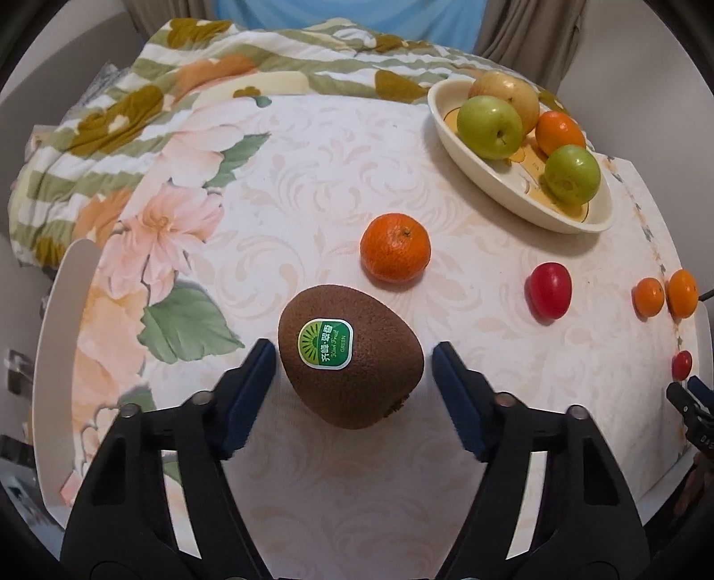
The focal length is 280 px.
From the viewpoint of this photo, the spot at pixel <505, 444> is 2.1 in away.
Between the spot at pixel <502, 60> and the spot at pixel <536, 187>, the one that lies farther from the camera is the spot at pixel <502, 60>.
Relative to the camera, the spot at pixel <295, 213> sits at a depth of 6.5 in.
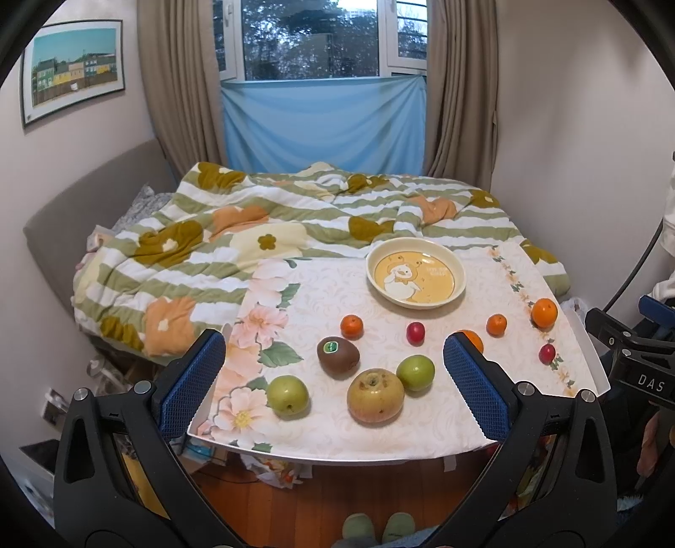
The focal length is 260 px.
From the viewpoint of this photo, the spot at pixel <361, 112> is 56.8 in away.
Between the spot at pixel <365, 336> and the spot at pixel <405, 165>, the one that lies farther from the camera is the spot at pixel <405, 165>.
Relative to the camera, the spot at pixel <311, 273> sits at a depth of 20.7 in.
